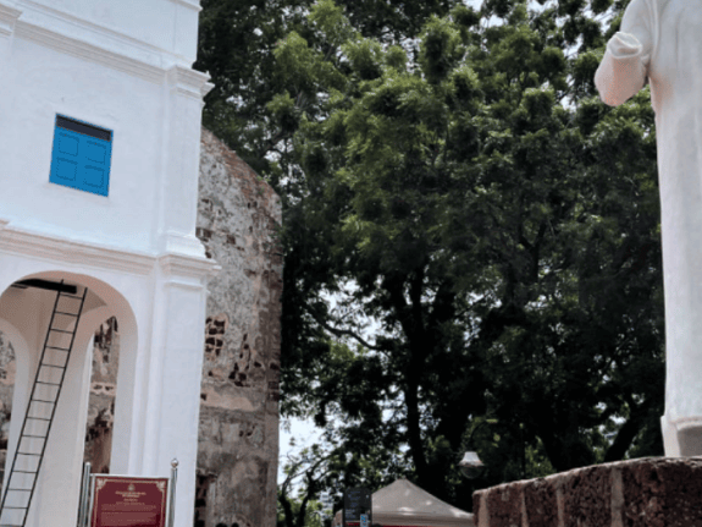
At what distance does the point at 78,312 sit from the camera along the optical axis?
11.7m

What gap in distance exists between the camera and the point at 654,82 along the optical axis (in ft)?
11.1

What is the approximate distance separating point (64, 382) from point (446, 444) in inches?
369

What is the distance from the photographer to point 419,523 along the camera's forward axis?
1416 cm

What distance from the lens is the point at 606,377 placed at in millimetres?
15869

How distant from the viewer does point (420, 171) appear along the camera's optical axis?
14.9 metres

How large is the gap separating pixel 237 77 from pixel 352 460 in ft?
31.5

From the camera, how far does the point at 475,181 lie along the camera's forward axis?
1428cm

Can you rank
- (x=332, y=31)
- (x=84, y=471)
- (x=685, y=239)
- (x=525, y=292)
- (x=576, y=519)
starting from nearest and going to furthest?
(x=576, y=519)
(x=685, y=239)
(x=84, y=471)
(x=525, y=292)
(x=332, y=31)

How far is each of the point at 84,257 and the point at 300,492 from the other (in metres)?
17.6

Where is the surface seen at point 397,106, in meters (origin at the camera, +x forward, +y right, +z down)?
(14.61, 0.70, -2.35)

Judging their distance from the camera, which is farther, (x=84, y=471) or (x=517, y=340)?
(x=517, y=340)

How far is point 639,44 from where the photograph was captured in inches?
128

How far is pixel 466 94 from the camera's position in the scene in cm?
1452

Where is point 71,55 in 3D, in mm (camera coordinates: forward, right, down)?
(10560, -3058, -2268)

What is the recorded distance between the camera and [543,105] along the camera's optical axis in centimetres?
1380

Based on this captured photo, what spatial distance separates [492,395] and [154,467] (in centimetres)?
797

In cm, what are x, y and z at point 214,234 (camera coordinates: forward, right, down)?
(1669, -233, -51)

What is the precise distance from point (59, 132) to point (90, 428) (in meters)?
6.28

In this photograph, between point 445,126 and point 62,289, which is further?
point 445,126

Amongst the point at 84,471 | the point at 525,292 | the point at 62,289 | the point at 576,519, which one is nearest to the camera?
the point at 576,519

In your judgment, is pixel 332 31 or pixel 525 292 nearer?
pixel 525 292

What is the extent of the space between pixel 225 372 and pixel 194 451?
19.2 ft
